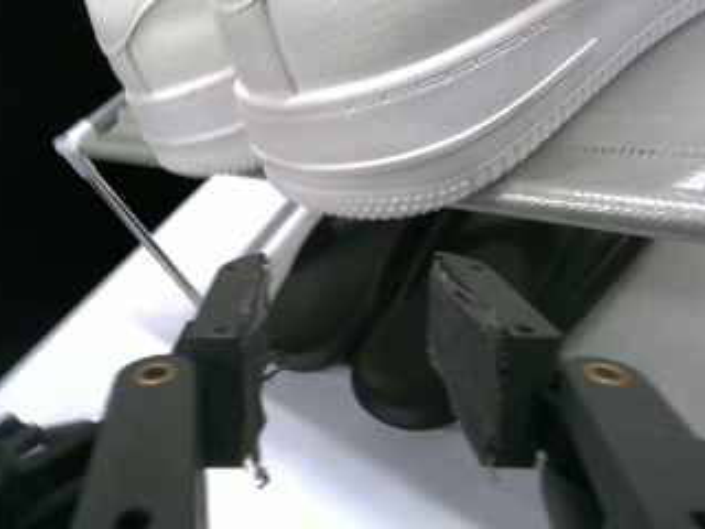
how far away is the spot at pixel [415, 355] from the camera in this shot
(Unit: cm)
29.0 cm
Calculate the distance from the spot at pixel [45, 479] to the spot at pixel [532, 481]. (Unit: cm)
25.3 cm
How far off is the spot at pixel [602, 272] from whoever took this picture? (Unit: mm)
298 mm
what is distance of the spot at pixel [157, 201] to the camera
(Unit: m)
1.088 m
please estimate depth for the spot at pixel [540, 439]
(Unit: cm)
7.9 cm
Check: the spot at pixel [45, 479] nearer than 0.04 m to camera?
no
